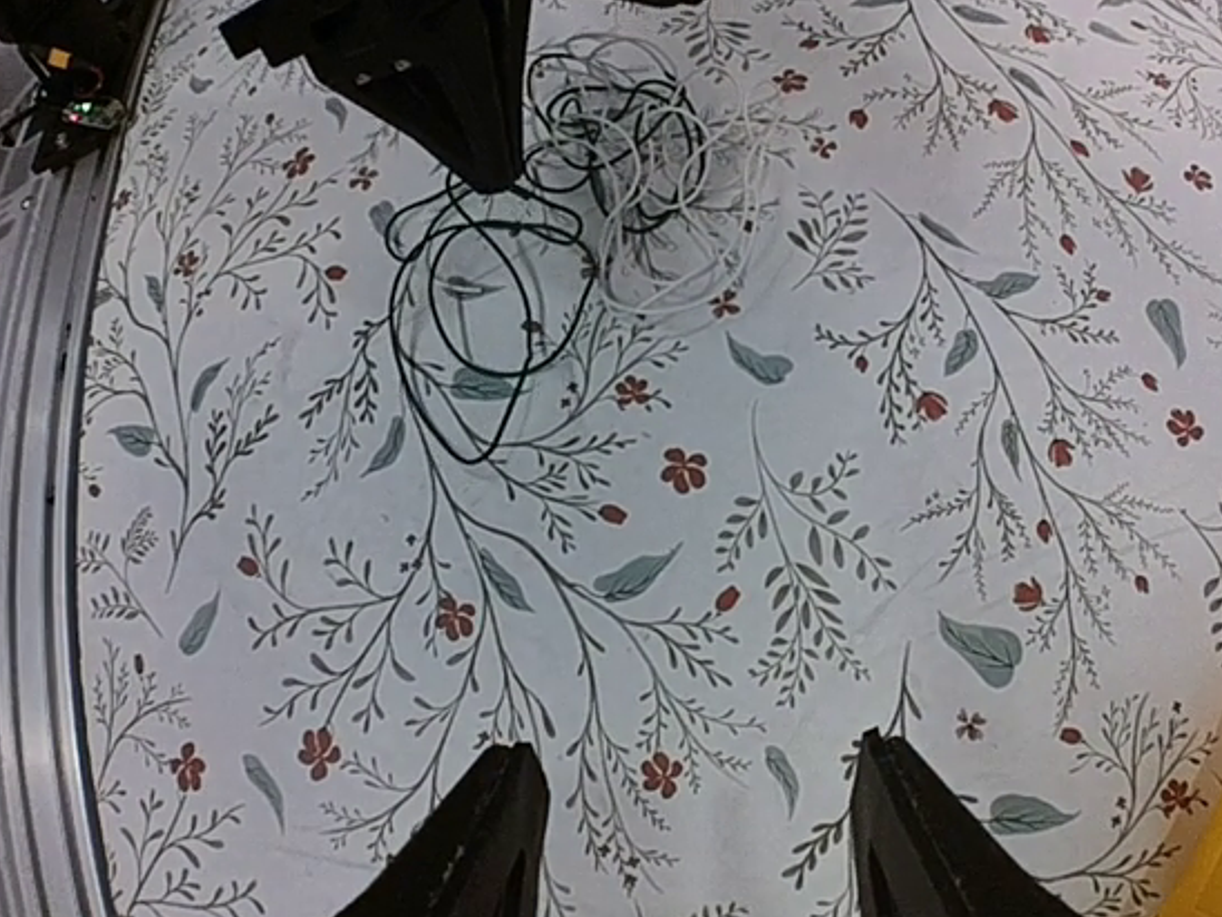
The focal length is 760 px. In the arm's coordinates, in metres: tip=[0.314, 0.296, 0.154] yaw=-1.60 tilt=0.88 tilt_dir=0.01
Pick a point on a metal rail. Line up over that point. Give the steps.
Metal rail: pixel (34, 416)
Where the gripper would land: (712, 746)
Offset right in the picture ≈ -0.341 m
Offset up in the picture ≈ 0.125 m
Picture right, in the arm's axes = (cos(yaw), sin(yaw)) = (cos(-1.60), sin(-1.60)) = (-0.029, -1.000)
Picture up, in the arm's axes = (-sin(yaw), cos(yaw)) = (1.000, -0.029)
Move = offset right × picture right + offset up × picture up = -0.341 × (-0.029, -1.000) + 0.125 × (1.000, -0.029) = (0.135, 0.337) m
Goal = tip + move = (0.314, 0.296) + (0.135, 0.337) = (0.449, 0.633) m
Distance to move = √(0.135² + 0.337²) = 0.363 m
Already lined up (within 0.02 m)? 0.363 ≥ 0.02, so no
